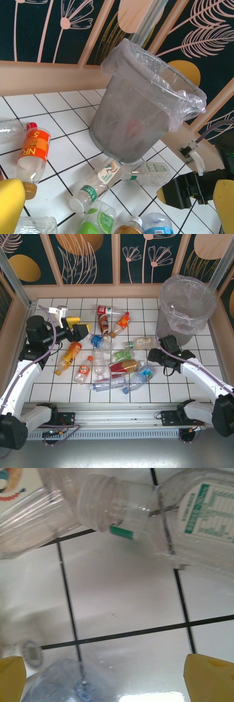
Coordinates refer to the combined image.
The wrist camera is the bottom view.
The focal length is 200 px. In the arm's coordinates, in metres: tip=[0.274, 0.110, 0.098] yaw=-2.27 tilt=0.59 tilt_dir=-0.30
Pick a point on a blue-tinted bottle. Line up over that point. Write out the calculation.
Blue-tinted bottle: at (65, 687)
Going straight down, the gripper lands at: (128, 637)
Error right in the image ≈ -0.044 m
Error up in the image ≈ -0.033 m
Image right, in the arm's axes = (cos(yaw), sin(yaw)) = (cos(-2.27), sin(-2.27)) = (-0.644, -0.765)
Image up, in the arm's axes = (-sin(yaw), cos(yaw)) = (0.765, -0.644)
Move = error right · image right + error up · image up = -0.044 · (-0.644, -0.765) + (-0.033) · (0.765, -0.644) = (0.003, 0.055) m
Goal = tip + move = (0.274, 0.110) + (0.003, 0.055) = (0.277, 0.165) m
Distance to move = √(0.003² + 0.055²) = 0.055 m
Lined up to begin with (within 0.02 m)? 0.055 ≥ 0.02, so no
